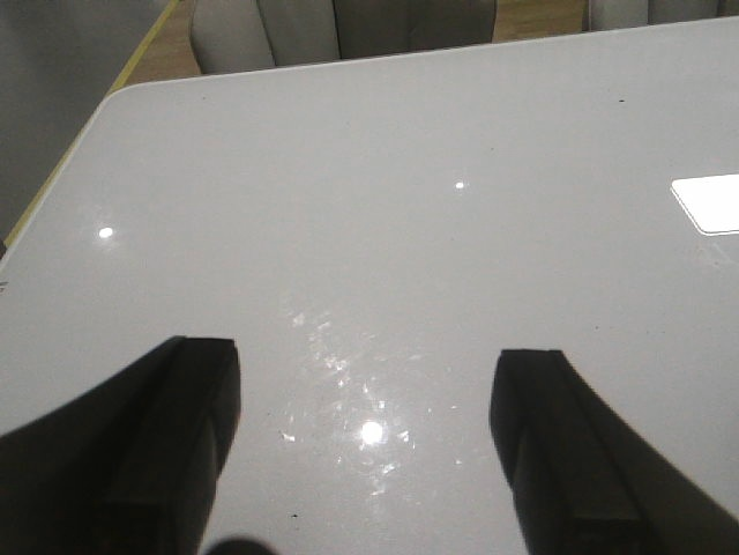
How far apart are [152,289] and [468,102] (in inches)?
15.80

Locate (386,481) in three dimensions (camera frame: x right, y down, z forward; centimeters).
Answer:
(0.9, 13.5, 33.5)

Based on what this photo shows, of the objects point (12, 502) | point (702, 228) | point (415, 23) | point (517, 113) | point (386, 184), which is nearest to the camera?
point (12, 502)

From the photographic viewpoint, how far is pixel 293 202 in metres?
0.549

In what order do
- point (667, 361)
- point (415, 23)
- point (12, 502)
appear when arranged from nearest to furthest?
point (12, 502) < point (667, 361) < point (415, 23)

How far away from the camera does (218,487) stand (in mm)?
343

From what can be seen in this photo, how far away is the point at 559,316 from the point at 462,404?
4.07 inches

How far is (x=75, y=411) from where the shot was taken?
0.259ft

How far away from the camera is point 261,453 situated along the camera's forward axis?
35.6 centimetres

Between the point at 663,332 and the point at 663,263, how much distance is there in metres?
0.071

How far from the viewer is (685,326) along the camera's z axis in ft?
1.291

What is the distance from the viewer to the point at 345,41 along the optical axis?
99.9cm

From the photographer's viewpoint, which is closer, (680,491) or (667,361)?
(680,491)

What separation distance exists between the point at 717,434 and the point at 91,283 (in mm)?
478

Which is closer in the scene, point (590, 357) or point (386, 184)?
point (590, 357)

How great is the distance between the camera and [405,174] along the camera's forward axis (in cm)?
56.5

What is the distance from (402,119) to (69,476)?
608mm

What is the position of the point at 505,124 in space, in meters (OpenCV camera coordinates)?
(0.146, -0.138, 0.614)

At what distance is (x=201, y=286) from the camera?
477 millimetres

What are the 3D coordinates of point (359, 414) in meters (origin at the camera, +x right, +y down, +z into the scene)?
(-0.007, 0.106, 0.370)

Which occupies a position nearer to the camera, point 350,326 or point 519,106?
point 350,326

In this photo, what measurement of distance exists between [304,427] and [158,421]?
11.67 inches

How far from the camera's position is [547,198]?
20.15 inches
